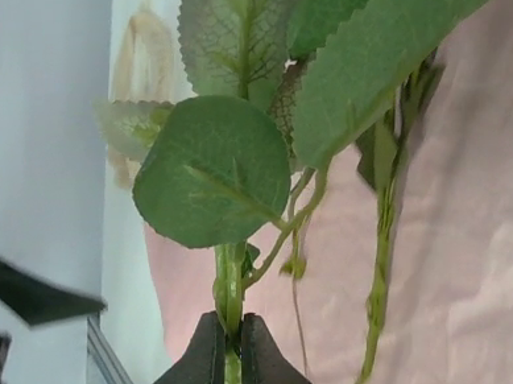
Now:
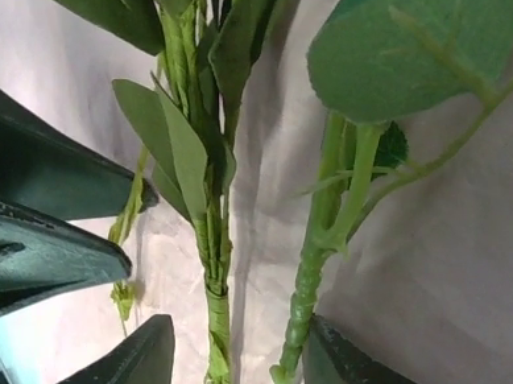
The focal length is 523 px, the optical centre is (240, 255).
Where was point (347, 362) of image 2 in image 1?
on the gripper
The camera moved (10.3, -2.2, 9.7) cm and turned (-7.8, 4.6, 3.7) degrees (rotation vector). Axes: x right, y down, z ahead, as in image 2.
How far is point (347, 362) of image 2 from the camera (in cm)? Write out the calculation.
Match in image 1: it moves with the camera, so can't triangulate
Depth ≈ 10.4 cm
